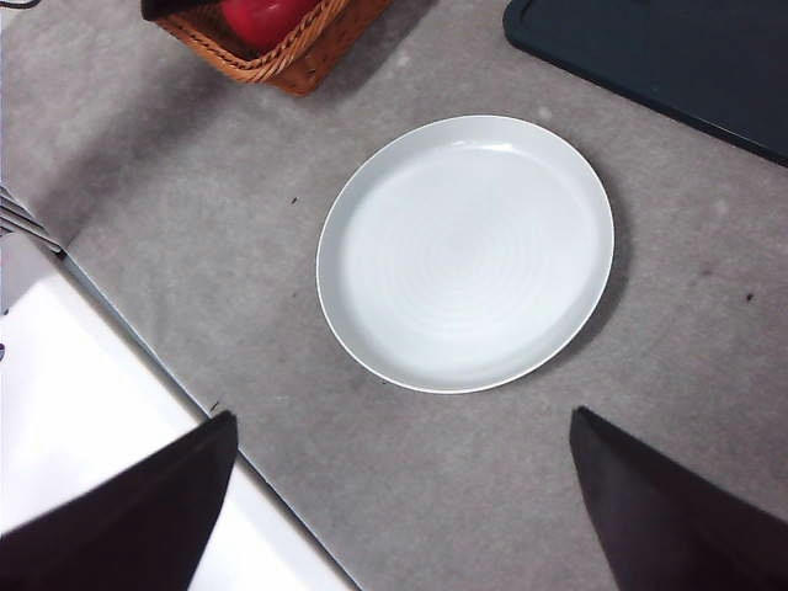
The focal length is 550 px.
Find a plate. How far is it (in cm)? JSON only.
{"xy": [466, 246], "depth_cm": 35.6}
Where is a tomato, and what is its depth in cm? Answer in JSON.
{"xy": [261, 24], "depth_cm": 42.8}
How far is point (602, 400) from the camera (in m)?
0.302
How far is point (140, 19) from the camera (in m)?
0.560
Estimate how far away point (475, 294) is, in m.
0.343
